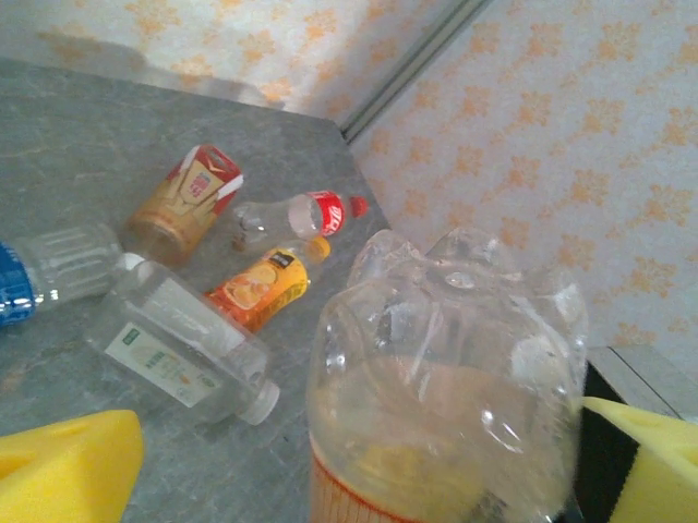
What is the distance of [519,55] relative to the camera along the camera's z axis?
0.63 meters

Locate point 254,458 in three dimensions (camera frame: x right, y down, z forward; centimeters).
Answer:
(-8.4, 18.5, 40.4)

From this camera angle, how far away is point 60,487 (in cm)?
7.0

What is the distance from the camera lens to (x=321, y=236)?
21.74 inches

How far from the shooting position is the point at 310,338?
518 mm

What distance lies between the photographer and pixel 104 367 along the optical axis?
0.36 metres

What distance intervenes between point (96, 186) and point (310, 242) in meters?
0.24

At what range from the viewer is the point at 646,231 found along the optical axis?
55.6 cm

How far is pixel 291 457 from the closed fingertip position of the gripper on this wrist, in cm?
37.5

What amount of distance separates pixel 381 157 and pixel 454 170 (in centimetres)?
15.8

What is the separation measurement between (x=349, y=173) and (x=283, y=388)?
0.42 metres

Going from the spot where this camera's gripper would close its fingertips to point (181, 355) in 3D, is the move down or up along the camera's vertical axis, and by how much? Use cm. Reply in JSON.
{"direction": "down", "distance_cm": 3.7}

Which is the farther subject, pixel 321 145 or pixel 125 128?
pixel 321 145

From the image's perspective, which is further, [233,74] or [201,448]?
[233,74]

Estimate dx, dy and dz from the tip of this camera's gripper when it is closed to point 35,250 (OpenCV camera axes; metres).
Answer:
(-0.231, -0.044, 0.223)

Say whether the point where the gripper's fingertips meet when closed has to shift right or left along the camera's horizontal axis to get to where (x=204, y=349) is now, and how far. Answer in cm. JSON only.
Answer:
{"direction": "left", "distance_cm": 11.0}

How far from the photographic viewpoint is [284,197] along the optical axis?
2.018 ft

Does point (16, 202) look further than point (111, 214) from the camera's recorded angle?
No

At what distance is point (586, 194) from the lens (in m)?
0.60

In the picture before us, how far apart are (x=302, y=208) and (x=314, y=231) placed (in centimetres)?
3.3

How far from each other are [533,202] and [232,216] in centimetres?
44.6

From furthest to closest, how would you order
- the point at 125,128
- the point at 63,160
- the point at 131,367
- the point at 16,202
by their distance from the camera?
1. the point at 125,128
2. the point at 63,160
3. the point at 16,202
4. the point at 131,367

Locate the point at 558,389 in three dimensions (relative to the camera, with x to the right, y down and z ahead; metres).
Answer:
(0.042, 0.025, 0.083)

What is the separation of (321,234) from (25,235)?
1.042 ft

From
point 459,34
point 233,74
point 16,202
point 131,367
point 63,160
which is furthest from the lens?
point 459,34

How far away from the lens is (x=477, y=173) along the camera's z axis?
2.302 feet

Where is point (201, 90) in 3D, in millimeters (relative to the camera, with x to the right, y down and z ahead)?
(-203, -244, 607)
